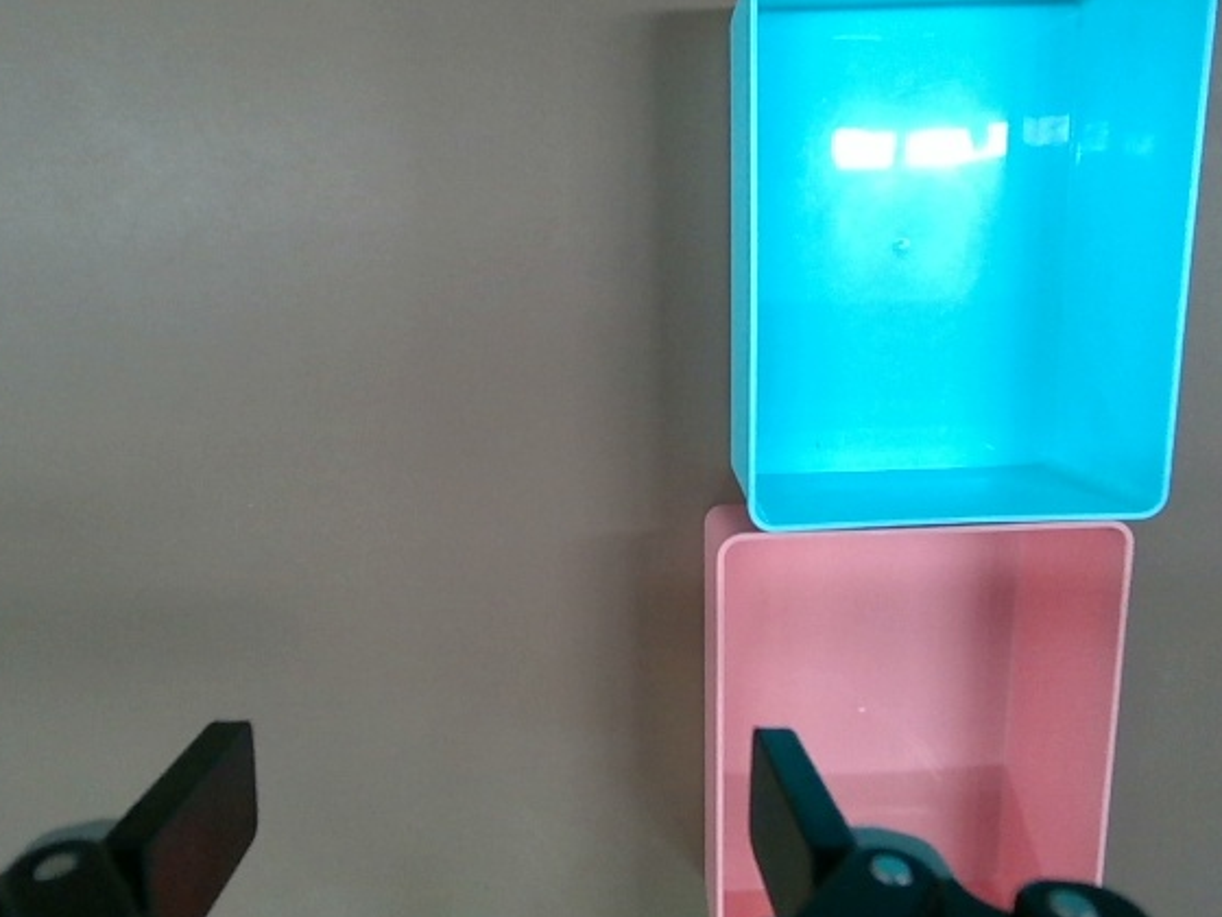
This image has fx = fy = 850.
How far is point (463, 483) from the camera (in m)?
0.572
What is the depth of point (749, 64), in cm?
43.8
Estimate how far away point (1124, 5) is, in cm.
48.3
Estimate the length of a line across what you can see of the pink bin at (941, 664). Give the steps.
Real span ≈ 25.2 cm
Edge pixels: (708, 731), (1113, 731)
Apparent span = 1113 − 708 = 405 px
